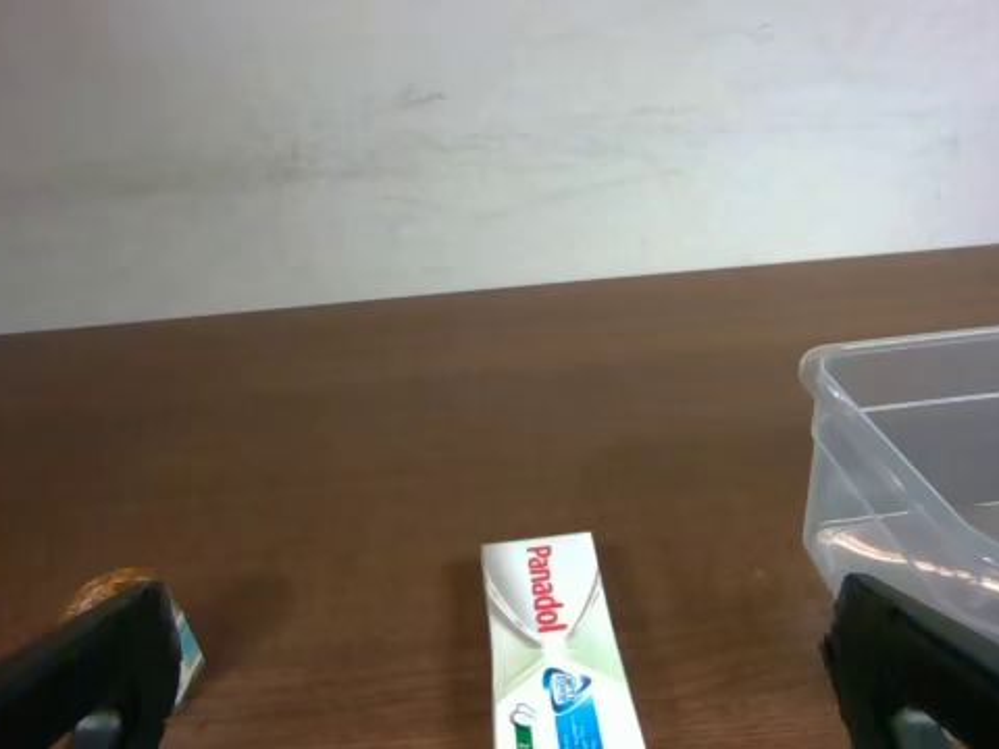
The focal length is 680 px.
how much further forward from the gripper tips to the box near (560,683)
Answer in a sentence.
=> Depth-wise, along the approach, the box near (560,683) lies in front of the fingers by 3.8 inches.
I'm aiming for the box near (560,683): left or right from here? Answer in a sentence.
=> To reach the box near (560,683), the hand has to go right.
